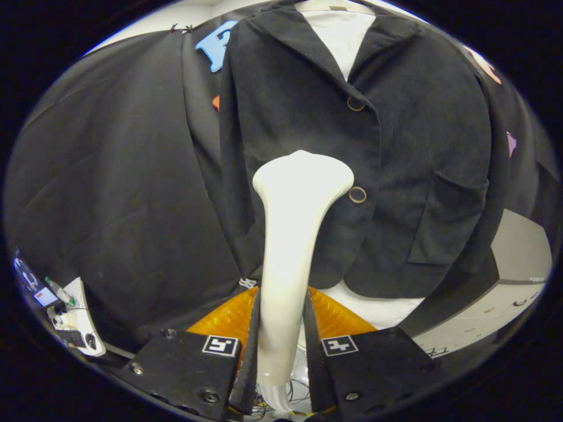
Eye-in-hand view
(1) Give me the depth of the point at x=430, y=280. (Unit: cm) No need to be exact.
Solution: 19 cm
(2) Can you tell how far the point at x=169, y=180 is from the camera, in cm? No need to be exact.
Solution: 72 cm
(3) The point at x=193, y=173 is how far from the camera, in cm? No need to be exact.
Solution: 81 cm
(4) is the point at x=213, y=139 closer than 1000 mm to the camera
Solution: Yes
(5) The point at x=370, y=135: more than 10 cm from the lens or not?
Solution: Yes
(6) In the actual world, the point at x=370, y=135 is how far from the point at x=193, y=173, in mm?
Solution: 826 mm
